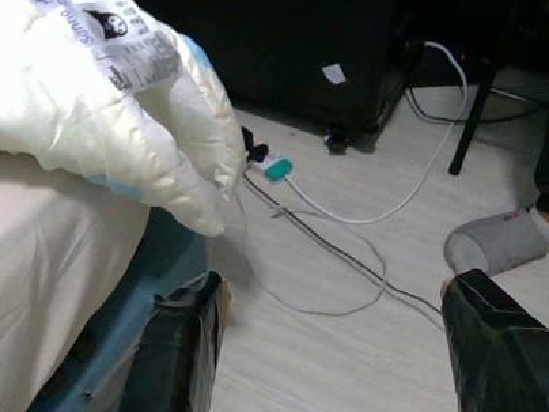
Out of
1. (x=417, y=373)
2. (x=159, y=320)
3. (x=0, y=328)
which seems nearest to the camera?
(x=159, y=320)

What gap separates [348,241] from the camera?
989mm

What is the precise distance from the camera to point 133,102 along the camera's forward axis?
1.499 feet

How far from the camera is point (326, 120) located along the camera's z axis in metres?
1.105

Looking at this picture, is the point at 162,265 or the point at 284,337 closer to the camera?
the point at 162,265

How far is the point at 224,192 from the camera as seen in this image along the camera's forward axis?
0.590m

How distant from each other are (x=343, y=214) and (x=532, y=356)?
0.964m

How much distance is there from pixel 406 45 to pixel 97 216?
752mm

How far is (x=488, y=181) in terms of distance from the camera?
42.68 inches

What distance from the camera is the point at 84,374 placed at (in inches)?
23.68

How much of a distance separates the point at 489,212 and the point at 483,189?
6.0cm

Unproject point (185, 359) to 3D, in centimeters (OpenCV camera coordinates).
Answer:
(-1.2, 2.1, 7.5)

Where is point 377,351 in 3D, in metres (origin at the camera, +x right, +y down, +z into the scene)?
(0.159, 0.225, 0.848)

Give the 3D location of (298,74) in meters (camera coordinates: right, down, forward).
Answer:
(0.045, -0.247, 1.048)

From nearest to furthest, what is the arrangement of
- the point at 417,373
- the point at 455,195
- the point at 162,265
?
1. the point at 162,265
2. the point at 417,373
3. the point at 455,195

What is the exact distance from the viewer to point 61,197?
492 millimetres

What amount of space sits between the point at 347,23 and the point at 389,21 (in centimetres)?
7.0

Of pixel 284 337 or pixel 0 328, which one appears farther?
pixel 284 337

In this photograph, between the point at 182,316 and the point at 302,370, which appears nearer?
the point at 182,316

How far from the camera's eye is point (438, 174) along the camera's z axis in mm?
1099

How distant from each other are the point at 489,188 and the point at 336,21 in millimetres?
442

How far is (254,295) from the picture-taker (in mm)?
916

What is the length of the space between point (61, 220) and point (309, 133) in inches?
29.62
